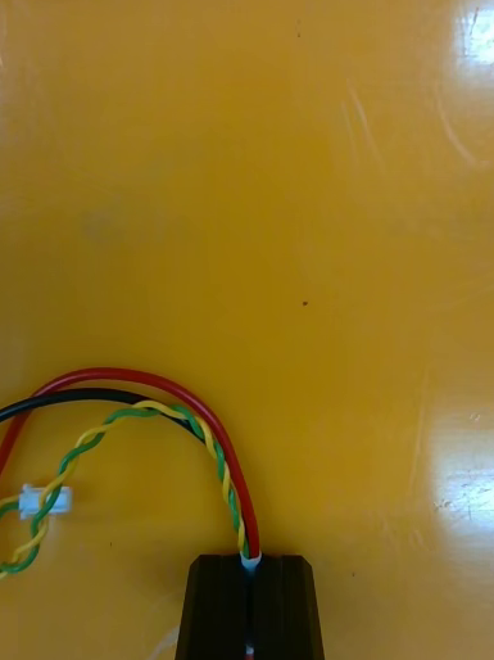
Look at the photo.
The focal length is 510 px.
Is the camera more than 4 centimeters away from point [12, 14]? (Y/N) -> Y
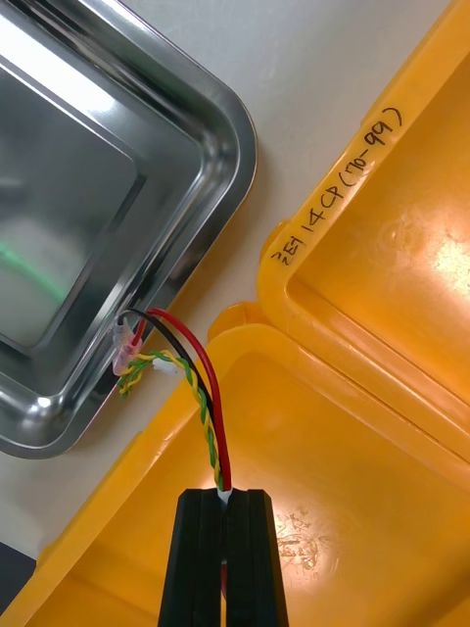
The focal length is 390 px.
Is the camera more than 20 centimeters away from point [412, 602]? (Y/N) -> Y
